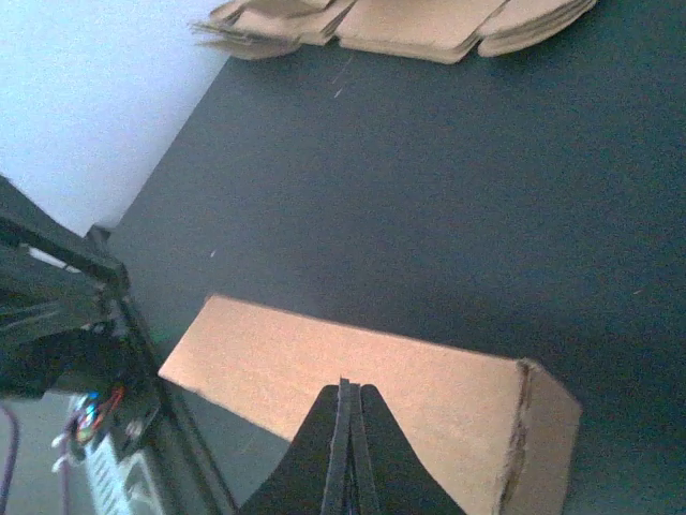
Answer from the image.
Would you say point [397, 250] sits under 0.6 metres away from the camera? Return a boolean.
True
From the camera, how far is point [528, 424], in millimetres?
Point [528, 424] sits 134 millimetres from the camera.
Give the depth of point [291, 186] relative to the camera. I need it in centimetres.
The distance between the lens and point [291, 186] is 39.0 centimetres.
